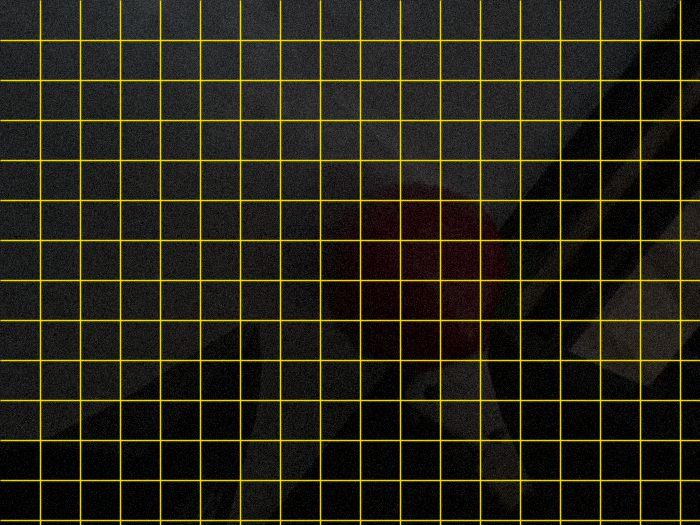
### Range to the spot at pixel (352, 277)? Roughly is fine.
16cm

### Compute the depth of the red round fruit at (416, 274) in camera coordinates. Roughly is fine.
15cm

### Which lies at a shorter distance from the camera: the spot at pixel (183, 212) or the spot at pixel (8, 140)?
the spot at pixel (8, 140)

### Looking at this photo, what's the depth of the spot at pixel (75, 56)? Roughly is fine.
15cm

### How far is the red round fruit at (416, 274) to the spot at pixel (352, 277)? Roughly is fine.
2cm

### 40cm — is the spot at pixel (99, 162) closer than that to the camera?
yes

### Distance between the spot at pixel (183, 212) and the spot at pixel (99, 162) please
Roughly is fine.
3cm

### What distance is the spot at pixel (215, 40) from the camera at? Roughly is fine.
16cm

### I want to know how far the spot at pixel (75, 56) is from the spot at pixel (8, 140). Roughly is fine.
3cm

